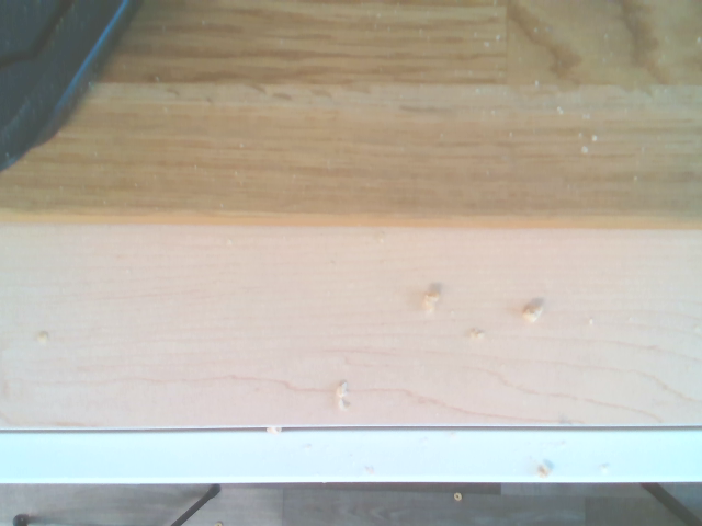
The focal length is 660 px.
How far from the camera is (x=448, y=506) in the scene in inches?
32.65

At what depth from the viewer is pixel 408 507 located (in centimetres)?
83.1

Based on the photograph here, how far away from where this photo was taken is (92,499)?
84.9cm

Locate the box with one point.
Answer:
[45,66]

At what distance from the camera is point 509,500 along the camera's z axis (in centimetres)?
82.6
